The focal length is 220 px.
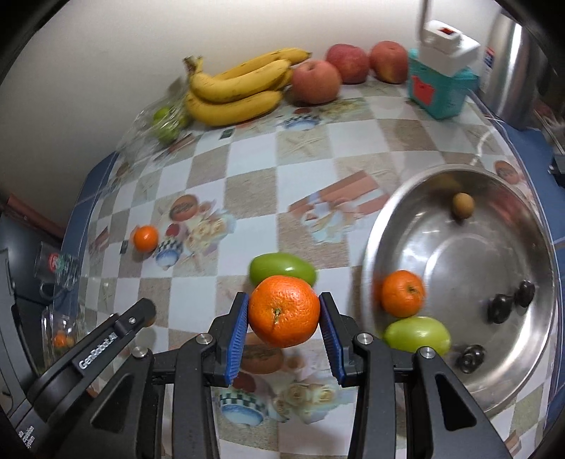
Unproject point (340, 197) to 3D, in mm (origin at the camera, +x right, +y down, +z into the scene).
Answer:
(58, -44, 204)

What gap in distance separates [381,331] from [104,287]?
393mm

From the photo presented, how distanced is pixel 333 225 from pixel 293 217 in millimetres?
39

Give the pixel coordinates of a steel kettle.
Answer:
[516,71]

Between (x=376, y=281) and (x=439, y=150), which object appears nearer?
(x=376, y=281)

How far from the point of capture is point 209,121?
29.0 cm

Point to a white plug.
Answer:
(448, 54)

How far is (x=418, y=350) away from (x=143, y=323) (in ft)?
0.59

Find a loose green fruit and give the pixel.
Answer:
[283, 270]

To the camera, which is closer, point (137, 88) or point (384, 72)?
point (384, 72)

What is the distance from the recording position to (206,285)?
0.21m

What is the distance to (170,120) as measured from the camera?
0.29 m

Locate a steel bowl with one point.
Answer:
[470,374]

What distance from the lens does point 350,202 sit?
0.20 metres

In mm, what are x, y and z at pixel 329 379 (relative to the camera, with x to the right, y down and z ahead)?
(40, 113, 151)

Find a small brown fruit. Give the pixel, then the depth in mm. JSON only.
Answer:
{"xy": [463, 205], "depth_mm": 146}

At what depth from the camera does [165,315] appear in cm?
21.6

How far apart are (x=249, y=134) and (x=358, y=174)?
0.16m

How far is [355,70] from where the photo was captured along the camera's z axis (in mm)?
235

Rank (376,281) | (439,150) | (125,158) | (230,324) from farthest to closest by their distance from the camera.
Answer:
(125,158), (439,150), (376,281), (230,324)

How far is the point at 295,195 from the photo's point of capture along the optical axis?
0.22m

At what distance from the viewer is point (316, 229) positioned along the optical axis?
0.20 m
